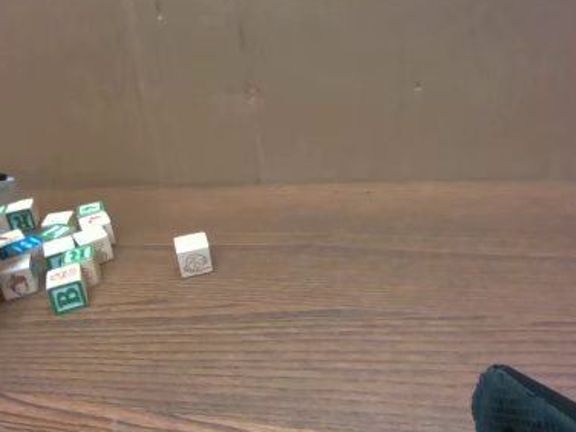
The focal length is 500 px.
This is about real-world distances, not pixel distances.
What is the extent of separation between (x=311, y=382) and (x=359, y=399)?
0.109 ft

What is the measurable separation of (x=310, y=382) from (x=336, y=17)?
0.392 metres

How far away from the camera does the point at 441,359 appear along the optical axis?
0.353 metres

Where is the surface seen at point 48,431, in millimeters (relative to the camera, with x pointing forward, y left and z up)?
(313, 158, -142)

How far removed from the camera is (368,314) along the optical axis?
1.310 ft

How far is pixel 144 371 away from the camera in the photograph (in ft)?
1.173

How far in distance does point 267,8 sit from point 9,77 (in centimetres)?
38.0

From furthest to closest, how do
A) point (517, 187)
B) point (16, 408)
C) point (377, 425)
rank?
point (517, 187)
point (16, 408)
point (377, 425)

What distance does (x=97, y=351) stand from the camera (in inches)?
15.00

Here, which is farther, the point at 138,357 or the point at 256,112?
the point at 256,112

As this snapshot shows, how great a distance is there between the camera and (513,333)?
14.65 inches

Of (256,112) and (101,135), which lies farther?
(101,135)

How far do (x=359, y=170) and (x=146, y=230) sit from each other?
10.57 inches

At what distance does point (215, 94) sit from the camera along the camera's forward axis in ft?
2.005

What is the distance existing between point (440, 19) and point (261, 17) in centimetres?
19.2

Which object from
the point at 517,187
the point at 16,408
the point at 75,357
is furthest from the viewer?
the point at 517,187

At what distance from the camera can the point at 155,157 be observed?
2.190 ft

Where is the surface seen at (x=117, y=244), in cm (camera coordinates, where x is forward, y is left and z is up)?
(53.5, 18.9, -3.1)

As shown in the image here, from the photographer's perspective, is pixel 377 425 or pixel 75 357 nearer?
pixel 377 425

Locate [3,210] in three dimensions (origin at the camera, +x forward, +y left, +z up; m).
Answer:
(0.568, 0.344, 0.006)

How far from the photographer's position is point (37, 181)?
72.9 cm

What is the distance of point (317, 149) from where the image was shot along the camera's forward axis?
0.622 metres

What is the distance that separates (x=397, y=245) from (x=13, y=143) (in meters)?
0.577
